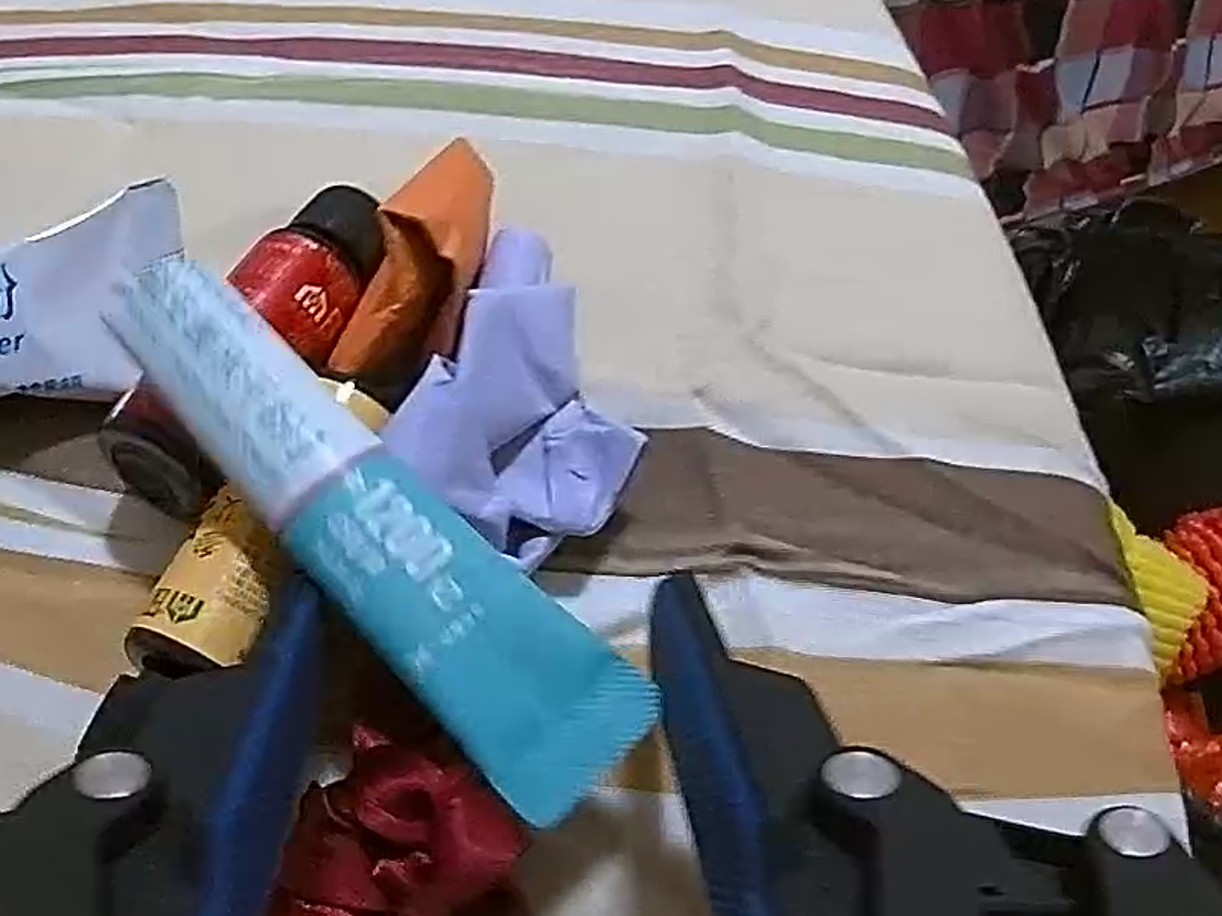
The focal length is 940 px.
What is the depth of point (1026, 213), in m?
0.760
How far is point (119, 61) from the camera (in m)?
0.252
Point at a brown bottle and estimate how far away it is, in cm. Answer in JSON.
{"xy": [200, 585], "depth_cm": 12.2}
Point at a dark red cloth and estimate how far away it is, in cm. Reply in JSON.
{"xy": [381, 877], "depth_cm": 9.9}
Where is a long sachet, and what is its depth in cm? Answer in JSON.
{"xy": [460, 585], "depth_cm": 11.2}
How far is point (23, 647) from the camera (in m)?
0.136
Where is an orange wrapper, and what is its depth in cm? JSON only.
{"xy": [426, 235], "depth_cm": 15.0}
